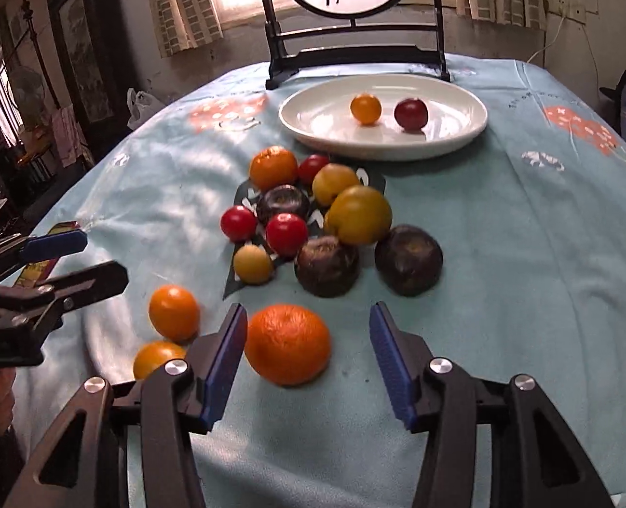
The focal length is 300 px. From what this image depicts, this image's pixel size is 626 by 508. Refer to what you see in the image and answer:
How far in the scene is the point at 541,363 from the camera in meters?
0.122

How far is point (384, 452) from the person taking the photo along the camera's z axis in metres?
0.118

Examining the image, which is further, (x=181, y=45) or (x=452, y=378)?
(x=181, y=45)

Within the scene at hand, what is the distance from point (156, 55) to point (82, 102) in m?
0.621

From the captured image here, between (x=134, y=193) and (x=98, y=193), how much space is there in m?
0.098

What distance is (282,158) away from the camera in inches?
10.23

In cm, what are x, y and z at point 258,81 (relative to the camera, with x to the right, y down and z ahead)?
(-12.8, -40.1, 60.2)

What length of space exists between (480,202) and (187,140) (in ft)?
1.346

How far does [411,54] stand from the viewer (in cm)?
46.0

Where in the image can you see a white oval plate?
(309, 132)

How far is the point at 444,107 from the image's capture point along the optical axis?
13.25 inches

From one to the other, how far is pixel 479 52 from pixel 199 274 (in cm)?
122.9

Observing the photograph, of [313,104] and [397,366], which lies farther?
[313,104]

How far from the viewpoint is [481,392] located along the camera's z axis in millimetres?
70

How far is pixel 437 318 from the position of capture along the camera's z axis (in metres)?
0.163

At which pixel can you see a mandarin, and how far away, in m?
[288, 344], 0.137 m

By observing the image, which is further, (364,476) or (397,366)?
(364,476)

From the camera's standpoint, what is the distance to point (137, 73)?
126.6 cm

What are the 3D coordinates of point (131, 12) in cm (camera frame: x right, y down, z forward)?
(-99.0, -128.7, 96.9)
